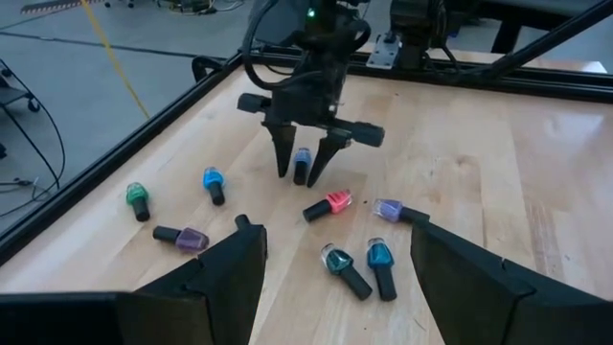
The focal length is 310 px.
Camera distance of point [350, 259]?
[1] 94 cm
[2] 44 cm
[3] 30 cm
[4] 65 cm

3

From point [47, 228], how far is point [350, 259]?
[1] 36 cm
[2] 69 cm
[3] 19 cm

1

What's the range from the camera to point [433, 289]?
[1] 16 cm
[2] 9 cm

2

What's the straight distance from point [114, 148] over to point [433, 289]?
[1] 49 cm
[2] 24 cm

1

